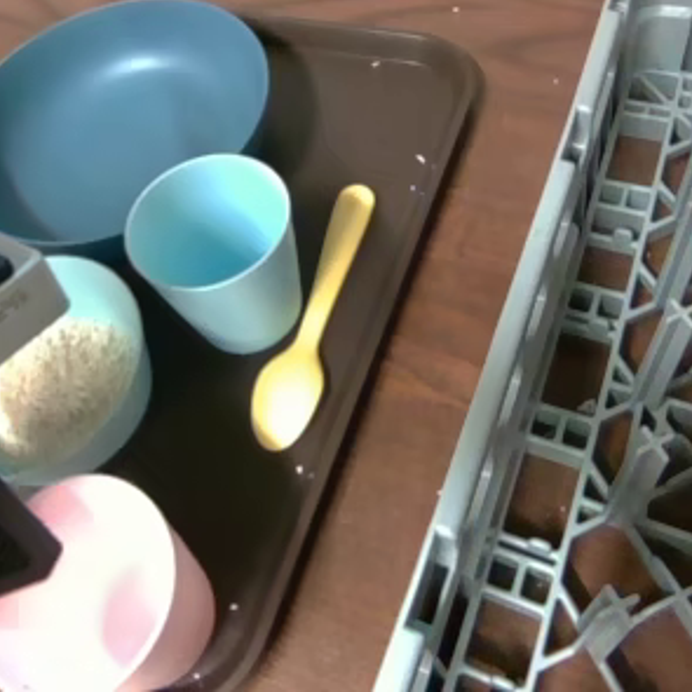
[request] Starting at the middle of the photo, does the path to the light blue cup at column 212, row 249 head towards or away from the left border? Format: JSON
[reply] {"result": "towards"}
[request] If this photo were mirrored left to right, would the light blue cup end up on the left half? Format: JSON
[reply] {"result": "no"}
